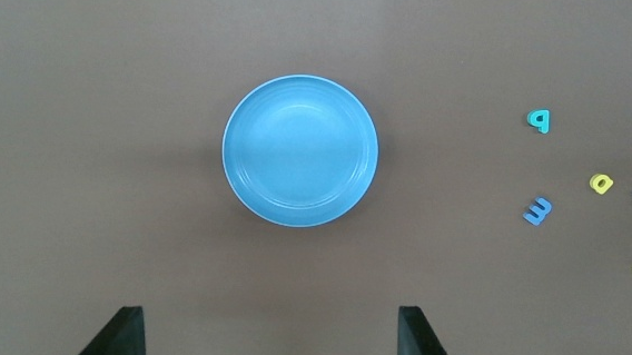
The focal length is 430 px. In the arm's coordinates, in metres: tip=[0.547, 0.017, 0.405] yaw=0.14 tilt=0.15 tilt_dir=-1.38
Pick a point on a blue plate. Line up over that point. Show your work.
Blue plate: pixel (299, 145)
Where the gripper would land: (288, 125)
Gap right in the picture ~ 0.014 m
Gap up in the picture ~ -0.026 m
Picture right, in the arm's axes = (cos(yaw), sin(yaw)) = (cos(0.14), sin(0.14)) = (0.990, 0.140)
Picture up, in the arm's axes = (-sin(yaw), cos(yaw)) = (-0.140, 0.990)
Move = gap right * picture right + gap up * picture up = 0.014 * (0.990, 0.140) + (-0.026) * (-0.140, 0.990) = (0.018, -0.024) m
Target = tip + move = (0.547, 0.017) + (0.018, -0.024) = (0.565, -0.007) m
Distance to move = sqrt(0.018**2 + (-0.024)**2) = 0.030 m
Lined up to begin with (within 0.02 m)? 0.030 >= 0.02, so no
